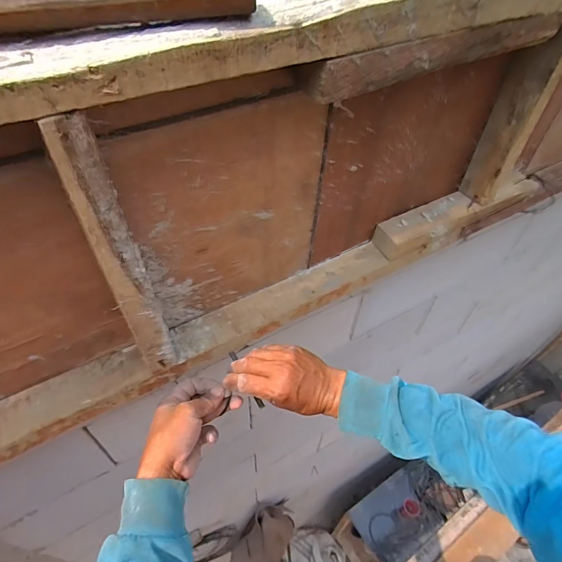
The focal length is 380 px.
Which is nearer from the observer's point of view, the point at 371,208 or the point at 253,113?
the point at 253,113

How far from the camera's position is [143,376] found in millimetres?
494

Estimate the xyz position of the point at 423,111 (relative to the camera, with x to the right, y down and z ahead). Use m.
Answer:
(0.192, -0.228, 0.532)

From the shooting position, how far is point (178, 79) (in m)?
0.275

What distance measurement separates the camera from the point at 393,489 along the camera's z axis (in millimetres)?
2271

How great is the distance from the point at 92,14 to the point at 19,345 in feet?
1.127

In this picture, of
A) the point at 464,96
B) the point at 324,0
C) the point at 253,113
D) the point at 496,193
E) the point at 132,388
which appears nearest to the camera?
the point at 324,0

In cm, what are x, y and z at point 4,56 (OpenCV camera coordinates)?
(-16.7, -13.5, 23.2)

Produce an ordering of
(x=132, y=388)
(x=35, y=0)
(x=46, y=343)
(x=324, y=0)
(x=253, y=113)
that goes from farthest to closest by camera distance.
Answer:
(x=132, y=388), (x=46, y=343), (x=253, y=113), (x=324, y=0), (x=35, y=0)

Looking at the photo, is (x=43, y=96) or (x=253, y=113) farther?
(x=253, y=113)

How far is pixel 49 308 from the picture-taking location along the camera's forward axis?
1.370 feet

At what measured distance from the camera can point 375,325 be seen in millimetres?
1011

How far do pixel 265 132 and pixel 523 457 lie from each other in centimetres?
40.1

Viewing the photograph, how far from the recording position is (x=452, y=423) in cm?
38.4

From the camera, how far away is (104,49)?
24.8cm

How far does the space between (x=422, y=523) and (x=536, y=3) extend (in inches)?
97.93

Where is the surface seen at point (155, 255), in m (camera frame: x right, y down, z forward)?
(-0.145, -0.029, 0.442)

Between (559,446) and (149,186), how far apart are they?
0.449m

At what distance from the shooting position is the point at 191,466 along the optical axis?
0.399 metres

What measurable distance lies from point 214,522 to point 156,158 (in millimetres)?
1516

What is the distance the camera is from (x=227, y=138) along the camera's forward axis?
391 mm

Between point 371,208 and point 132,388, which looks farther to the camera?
point 371,208

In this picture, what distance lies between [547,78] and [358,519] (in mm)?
2403
